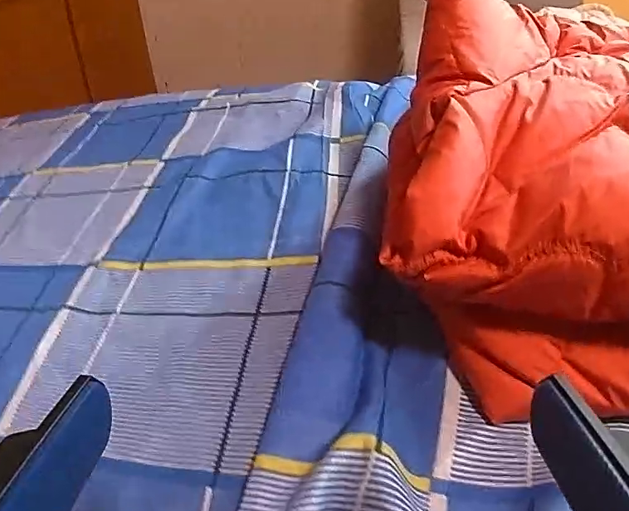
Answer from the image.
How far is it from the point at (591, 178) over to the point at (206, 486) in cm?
21.9
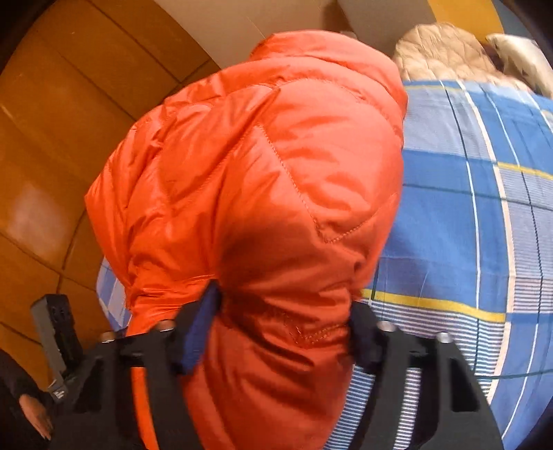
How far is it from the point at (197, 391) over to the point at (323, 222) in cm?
8.3
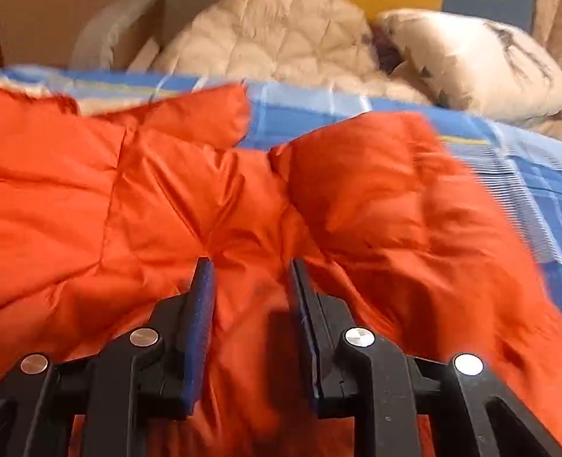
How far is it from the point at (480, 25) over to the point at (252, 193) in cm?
79.4
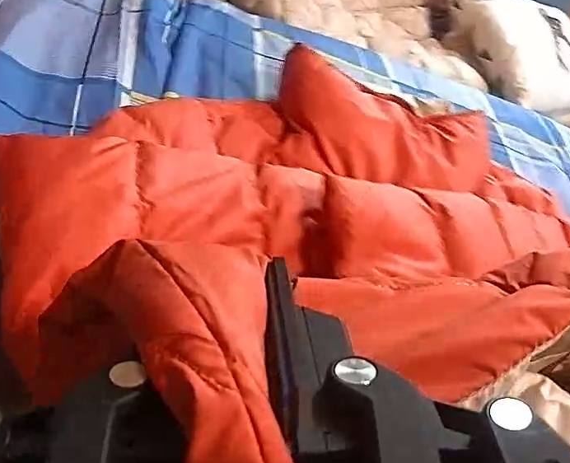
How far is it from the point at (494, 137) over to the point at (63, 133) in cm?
51.8
